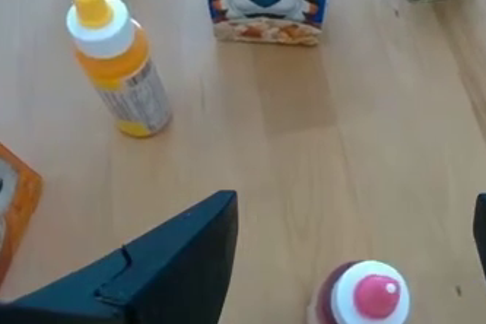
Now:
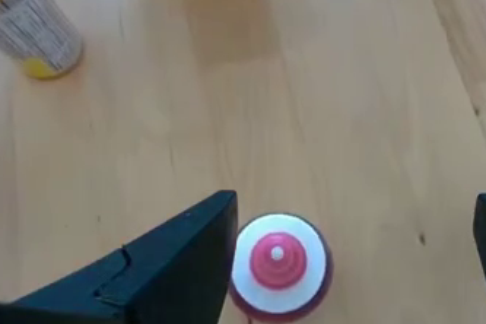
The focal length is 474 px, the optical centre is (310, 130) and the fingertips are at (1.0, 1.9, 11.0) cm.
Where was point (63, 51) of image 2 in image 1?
[160, 116]
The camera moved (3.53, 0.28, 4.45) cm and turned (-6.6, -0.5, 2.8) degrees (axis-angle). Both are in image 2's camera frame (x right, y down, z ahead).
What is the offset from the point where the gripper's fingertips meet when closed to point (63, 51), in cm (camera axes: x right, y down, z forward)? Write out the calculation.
Match in image 1: (160, 116)
Lens distortion: small
With the camera's turn undone = (160, 116) rotated by (6.6, 0.5, -2.8) degrees = (161, 68)
Disparity in x = 161 - 63 = 98 px
Pixels from centre = 161 - 310 = -149 px
Depth = (focal length × move right - pixels from centre × move ahead) / disparity = (474 × 3.53 - (-149) × 4.45) / 98 = (1673.22 - (-663.05)) / 98 = 2336.27 / 98 = 23.8 cm
Right of the camera = (x - centre x) × depth / focal length = (63 - 310) × 23.8 / 474 = -12.4 cm
Down from the camera = (y - centre y) × depth / focal length = (51 - 130) × 23.8 / 474 = -4.0 cm
Offset = (right, down, depth) - fingertips = (-12.4, -4.0, 23.8) - (1.0, 1.9, 11.0) = (-13.4, -5.9, 12.8) cm
If I closed now, would that point be between the fingertips? no
